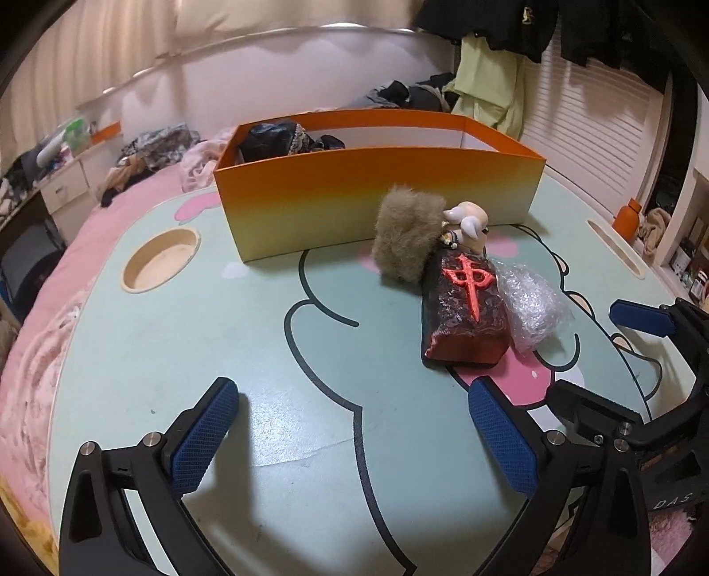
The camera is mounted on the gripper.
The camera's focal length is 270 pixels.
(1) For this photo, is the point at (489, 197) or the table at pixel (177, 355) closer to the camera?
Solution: It's the table at pixel (177, 355).
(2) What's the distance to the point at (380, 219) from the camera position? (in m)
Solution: 0.13 meters from the camera.
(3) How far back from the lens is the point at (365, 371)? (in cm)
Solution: Close to 12 centimeters.
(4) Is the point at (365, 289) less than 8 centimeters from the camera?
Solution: No
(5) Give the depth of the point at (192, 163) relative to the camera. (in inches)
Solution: The point at (192, 163) sits about 20 inches away.
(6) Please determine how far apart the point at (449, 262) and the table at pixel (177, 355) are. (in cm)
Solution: Best guess: 15 centimeters.
